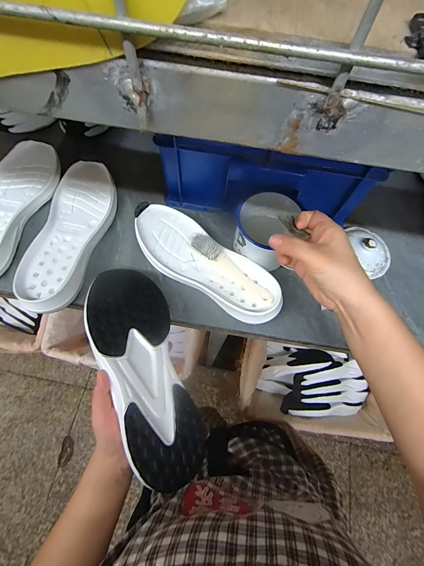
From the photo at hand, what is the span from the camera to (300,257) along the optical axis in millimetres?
290

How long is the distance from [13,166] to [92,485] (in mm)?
553

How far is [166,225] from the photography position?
49.6 cm

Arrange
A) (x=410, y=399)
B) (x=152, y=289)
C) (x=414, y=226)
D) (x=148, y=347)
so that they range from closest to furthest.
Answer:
(x=410, y=399) < (x=148, y=347) < (x=152, y=289) < (x=414, y=226)

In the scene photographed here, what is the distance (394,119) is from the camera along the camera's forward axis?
9.8cm

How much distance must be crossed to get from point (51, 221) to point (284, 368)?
800mm

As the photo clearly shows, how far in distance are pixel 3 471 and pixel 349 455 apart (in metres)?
1.53

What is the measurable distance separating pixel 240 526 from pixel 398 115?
0.981 feet

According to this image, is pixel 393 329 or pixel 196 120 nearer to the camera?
pixel 196 120

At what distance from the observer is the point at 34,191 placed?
51.9 cm

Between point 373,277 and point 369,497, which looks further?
point 369,497

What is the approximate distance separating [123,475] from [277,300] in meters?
0.31

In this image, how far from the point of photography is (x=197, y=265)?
466 millimetres

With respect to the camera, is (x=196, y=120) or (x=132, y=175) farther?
(x=132, y=175)

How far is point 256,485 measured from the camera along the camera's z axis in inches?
14.01

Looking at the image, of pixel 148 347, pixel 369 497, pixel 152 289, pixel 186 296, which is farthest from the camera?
pixel 369 497

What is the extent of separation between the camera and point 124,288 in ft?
1.32

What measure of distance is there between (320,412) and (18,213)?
0.95m

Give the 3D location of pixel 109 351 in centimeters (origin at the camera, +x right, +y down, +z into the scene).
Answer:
(-12.5, 8.4, 34.1)

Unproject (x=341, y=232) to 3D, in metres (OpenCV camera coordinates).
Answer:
(0.138, -0.054, 0.295)

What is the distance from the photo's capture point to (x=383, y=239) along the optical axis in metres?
0.52

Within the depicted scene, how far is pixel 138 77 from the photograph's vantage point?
0.311 ft

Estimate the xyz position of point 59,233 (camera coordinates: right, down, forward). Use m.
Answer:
(-0.264, -0.085, 0.481)
